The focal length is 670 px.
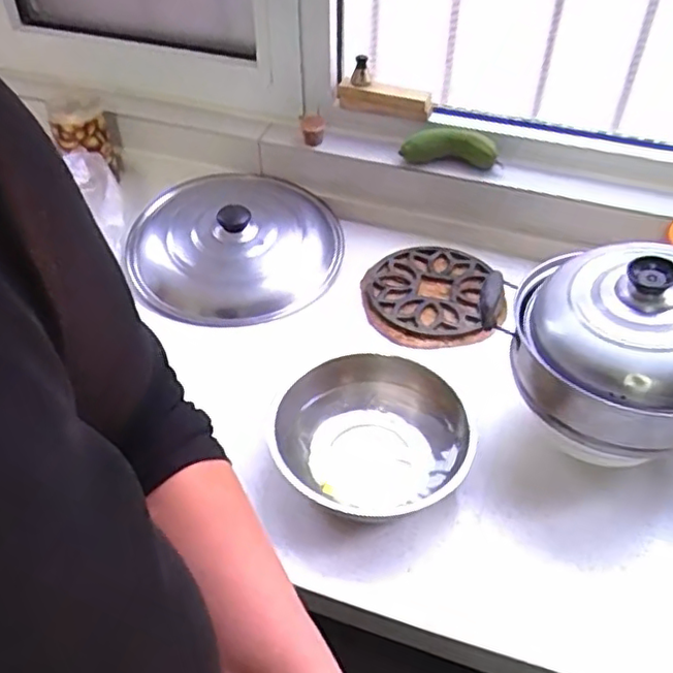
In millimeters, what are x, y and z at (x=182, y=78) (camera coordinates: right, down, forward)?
(-258, -431, 1118)

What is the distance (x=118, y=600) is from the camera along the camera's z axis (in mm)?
236

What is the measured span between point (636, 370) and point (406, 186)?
1.687 ft

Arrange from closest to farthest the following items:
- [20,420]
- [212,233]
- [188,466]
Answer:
[20,420], [188,466], [212,233]

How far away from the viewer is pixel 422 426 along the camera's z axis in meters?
0.74

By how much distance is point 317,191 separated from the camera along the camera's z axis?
1.05 metres

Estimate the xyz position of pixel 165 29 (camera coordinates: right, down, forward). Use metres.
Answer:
(-0.268, -0.481, 1.047)

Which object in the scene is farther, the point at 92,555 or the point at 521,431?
the point at 521,431

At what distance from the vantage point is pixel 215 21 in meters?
0.99

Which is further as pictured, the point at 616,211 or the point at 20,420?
the point at 616,211

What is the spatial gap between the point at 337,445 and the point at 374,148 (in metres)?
0.49

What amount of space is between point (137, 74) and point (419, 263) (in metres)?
0.59

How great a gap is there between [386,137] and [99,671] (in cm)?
89.9

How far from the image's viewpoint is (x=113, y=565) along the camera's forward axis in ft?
0.77

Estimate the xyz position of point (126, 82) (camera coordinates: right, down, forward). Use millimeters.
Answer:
(-355, -430, 1132)

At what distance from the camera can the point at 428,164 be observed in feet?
3.24

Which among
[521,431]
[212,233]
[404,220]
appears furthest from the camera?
[404,220]

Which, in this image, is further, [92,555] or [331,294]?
[331,294]

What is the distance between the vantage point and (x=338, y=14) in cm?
86.7

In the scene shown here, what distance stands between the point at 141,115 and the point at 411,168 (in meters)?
0.48

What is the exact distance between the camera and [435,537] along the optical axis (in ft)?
2.17

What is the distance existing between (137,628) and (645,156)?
1.00 m

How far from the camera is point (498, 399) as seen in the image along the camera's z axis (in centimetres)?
82.5
